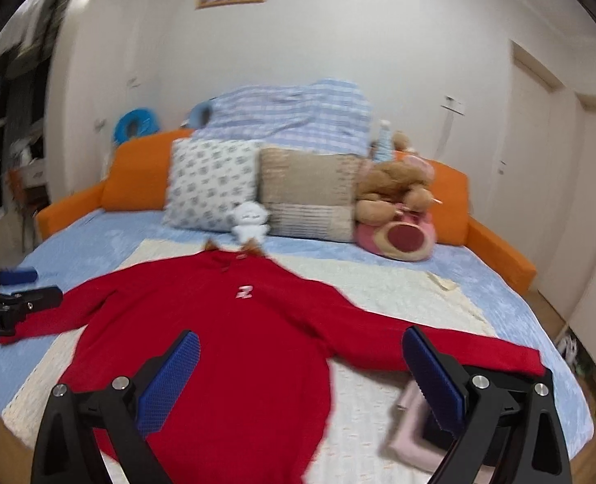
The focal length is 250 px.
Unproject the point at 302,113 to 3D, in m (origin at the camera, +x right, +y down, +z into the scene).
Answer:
(0.019, -0.621, 1.094)

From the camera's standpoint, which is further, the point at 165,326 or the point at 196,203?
the point at 196,203

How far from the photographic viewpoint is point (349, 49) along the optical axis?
3.553 ft

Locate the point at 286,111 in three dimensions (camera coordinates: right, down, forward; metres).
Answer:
(-0.058, -0.644, 1.113)

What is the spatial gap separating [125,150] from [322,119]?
1.083 m

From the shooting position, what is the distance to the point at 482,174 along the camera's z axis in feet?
4.321

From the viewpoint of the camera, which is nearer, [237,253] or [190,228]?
[237,253]

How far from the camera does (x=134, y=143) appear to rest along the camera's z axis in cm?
110.0

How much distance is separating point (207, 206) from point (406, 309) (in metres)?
0.788

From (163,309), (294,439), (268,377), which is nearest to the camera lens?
(294,439)

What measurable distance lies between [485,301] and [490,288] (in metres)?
0.124

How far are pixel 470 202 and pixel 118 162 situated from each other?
2.177 m

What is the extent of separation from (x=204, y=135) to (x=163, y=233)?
1.696 ft

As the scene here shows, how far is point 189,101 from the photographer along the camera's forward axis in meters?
1.231

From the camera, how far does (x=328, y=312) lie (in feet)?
1.761

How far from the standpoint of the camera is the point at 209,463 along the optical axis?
0.762 feet

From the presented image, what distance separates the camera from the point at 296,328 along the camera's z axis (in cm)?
51.2

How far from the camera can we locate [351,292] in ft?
2.263

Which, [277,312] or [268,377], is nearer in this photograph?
[268,377]

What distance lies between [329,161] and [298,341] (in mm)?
691

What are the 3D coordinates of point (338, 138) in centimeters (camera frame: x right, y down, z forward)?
(18.6, -48.4, 109.3)

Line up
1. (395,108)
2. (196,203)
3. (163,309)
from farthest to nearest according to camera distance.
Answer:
(395,108)
(196,203)
(163,309)

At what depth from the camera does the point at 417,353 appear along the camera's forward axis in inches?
3.54
